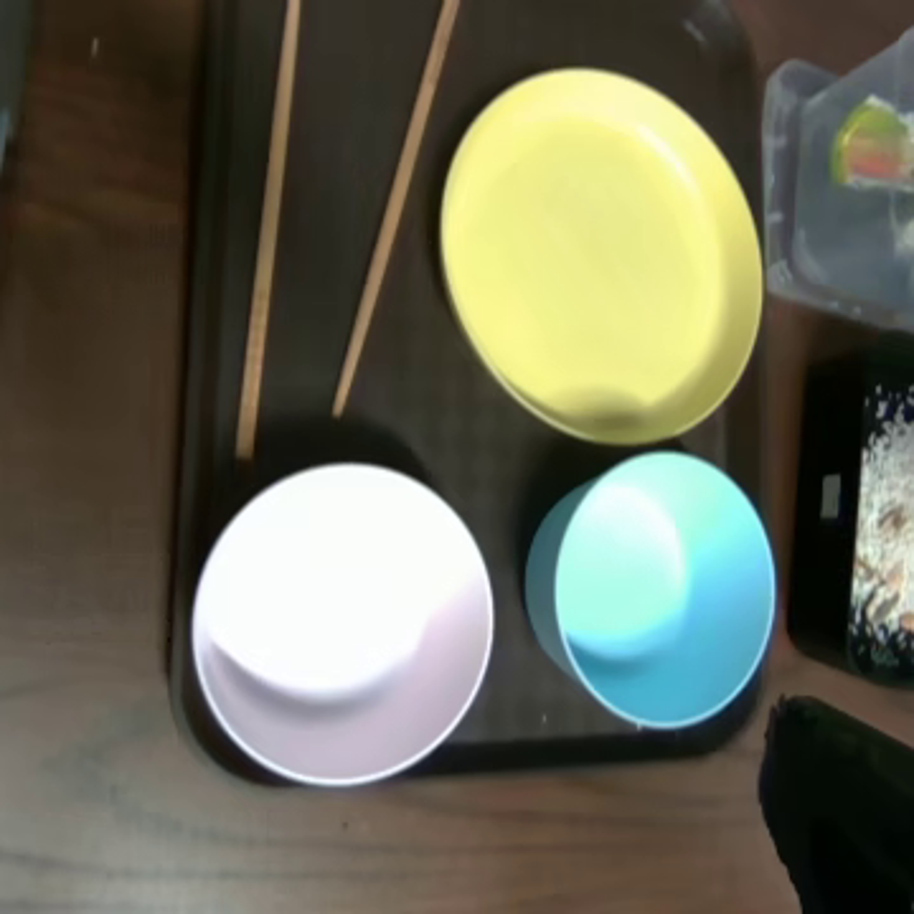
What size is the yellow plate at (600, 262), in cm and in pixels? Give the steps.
True span ≈ 18.4 cm
Opposite edges: (601, 72), (601, 440)
Span in pixels = 440 - 72 = 368 px
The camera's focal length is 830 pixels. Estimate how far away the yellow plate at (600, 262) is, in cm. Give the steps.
Distance = focal length × true span / span in pixels = 830 × 18.4 / 368 = 41.5 cm
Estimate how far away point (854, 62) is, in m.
0.494
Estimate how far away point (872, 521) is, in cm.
46.2
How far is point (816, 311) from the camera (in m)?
0.468
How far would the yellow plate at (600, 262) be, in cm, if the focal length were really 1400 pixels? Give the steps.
Distance = focal length × true span / span in pixels = 1400 × 18.4 / 368 = 70.0 cm
